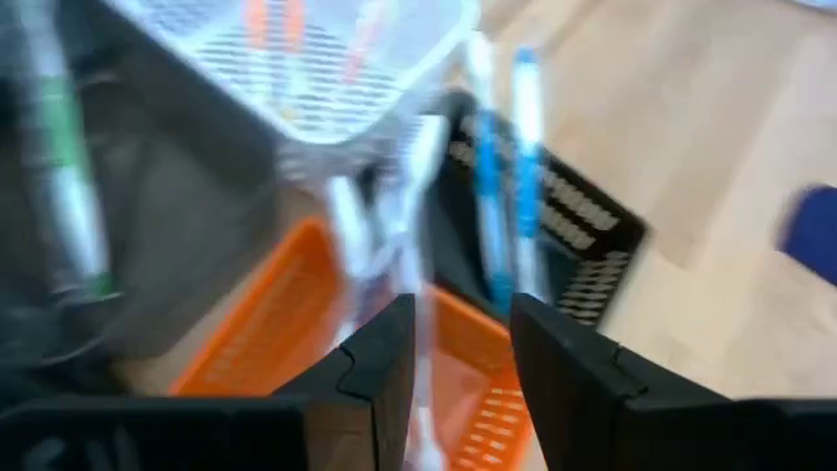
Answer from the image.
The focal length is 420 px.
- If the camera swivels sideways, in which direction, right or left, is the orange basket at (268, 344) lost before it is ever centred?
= right
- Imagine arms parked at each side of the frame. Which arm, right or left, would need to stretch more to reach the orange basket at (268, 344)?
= right
